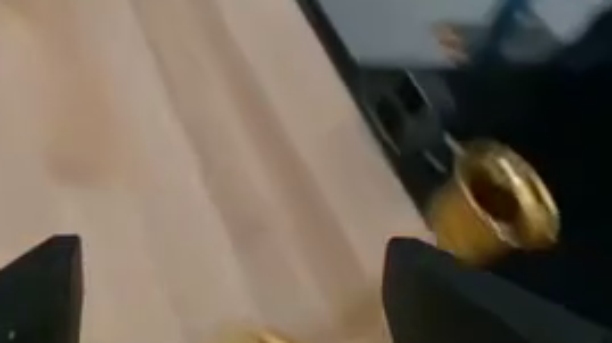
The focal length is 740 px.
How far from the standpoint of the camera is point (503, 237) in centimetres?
24.0

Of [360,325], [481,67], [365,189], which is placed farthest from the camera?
[481,67]

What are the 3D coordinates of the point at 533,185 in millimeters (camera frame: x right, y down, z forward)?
(70, 4, 250)

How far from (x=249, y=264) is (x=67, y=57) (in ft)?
0.560

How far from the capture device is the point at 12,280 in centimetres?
8.4

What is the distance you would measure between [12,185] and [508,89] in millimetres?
690

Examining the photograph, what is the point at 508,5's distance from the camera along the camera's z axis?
101.2cm

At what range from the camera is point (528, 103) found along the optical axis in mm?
933

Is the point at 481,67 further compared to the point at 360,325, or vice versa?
the point at 481,67

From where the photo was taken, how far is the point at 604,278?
0.847 m

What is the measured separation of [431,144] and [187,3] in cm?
19.4

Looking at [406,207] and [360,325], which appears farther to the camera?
[406,207]

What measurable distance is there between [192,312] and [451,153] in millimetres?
203

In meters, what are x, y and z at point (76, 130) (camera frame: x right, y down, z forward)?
(-0.134, -0.024, 0.415)

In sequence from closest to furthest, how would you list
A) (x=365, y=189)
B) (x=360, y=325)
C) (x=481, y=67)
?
1. (x=360, y=325)
2. (x=365, y=189)
3. (x=481, y=67)

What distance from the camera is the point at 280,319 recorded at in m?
0.410

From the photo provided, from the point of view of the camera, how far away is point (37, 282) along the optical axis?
8.3 cm

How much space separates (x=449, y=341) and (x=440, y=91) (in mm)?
421

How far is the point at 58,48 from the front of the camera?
442 mm

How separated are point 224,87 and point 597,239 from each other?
0.547 m

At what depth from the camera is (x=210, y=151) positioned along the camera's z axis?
1.489 feet

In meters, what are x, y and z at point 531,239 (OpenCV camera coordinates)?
(0.067, 0.020, 0.241)

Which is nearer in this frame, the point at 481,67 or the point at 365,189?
the point at 365,189
